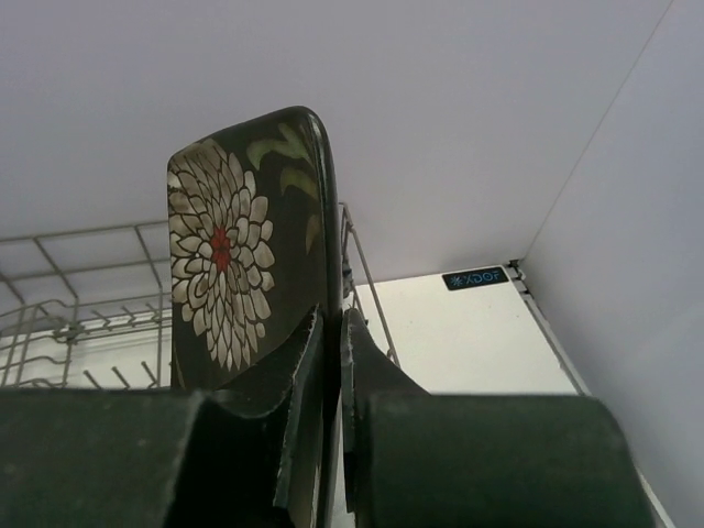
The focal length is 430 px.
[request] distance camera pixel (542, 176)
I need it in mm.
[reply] Around 605mm.
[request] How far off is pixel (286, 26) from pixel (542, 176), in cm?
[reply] Around 40.4cm.
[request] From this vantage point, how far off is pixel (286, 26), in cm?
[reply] Around 38.4cm.
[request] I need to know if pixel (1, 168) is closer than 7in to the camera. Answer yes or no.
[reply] No.
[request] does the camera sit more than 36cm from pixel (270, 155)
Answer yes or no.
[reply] No.
